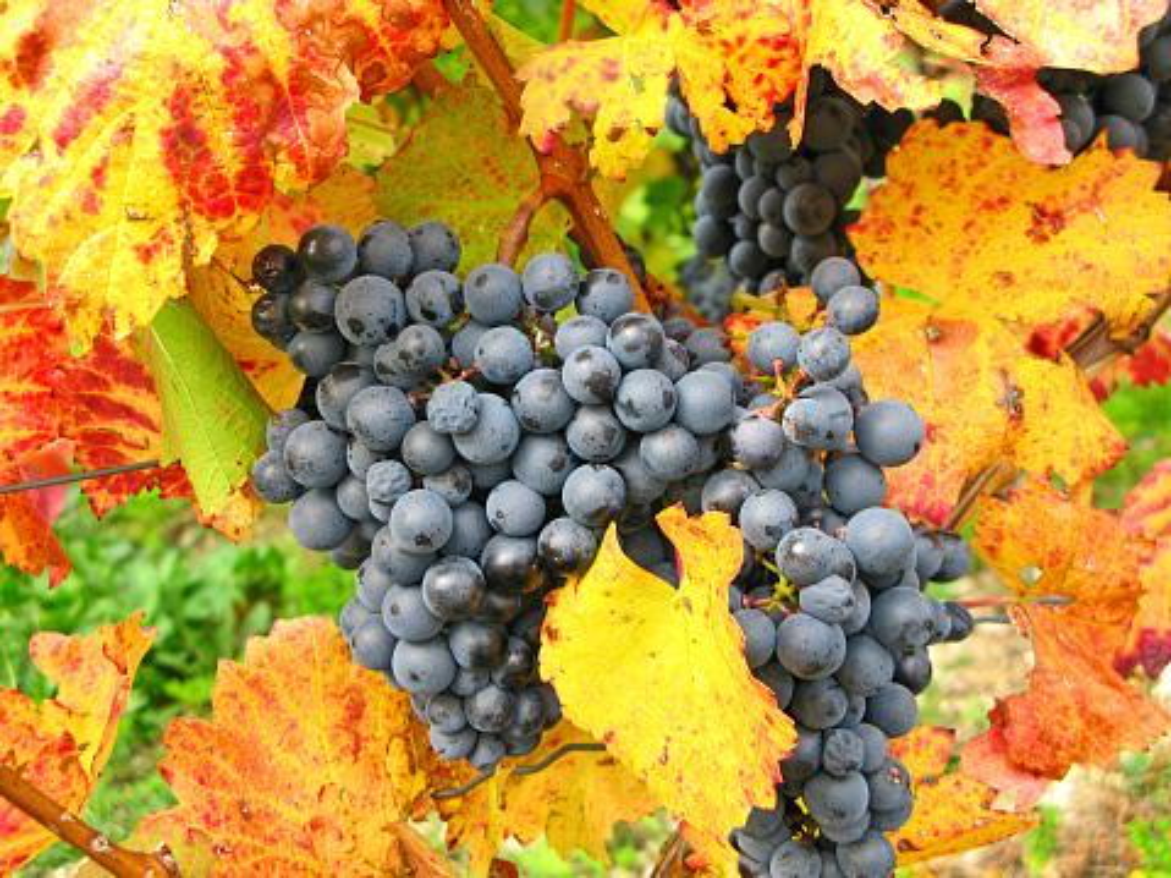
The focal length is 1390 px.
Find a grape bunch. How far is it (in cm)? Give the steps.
Position in the image: (785, 189)
Endpoints: (690, 289), (866, 108)
Size in pixels = sqrt((866 - 690)**2 + (289 - 108)**2) = 252 px
Actual size ~ 7.5 cm
Depth = focal length * actual size / size in pixels = 1390 * 7.5 / 252 = 41.4 cm
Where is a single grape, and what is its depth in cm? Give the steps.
Position in the image: (888, 434)
Endpoints: (859, 419), (920, 446)
Size in pixels = sqrt((920 - 859)**2 + (446 - 419)**2) = 67 px
Actual size ~ 1.4 cm
Depth = focal length * actual size / size in pixels = 1390 * 1.4 / 67 = 29.0 cm
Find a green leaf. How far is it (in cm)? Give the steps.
Position in the image: (204, 404)
Endpoints: (174, 299), (231, 497)
Size in pixels = sqrt((231 - 174)**2 + (497 - 299)**2) = 206 px
Actual size ~ 4.5 cm
Depth = focal length * actual size / size in pixels = 1390 * 4.5 / 206 = 30.4 cm
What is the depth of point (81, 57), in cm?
25.3
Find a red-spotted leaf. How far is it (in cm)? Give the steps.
Position in the image: (668, 676)
Endpoints: (609, 529), (732, 827)
Size in pixels = sqrt((732 - 609)**2 + (827 - 529)**2) = 322 px
Actual size ~ 6.3 cm
Depth = focal length * actual size / size in pixels = 1390 * 6.3 / 322 = 27.2 cm
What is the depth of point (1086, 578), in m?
0.36
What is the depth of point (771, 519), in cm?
27.1
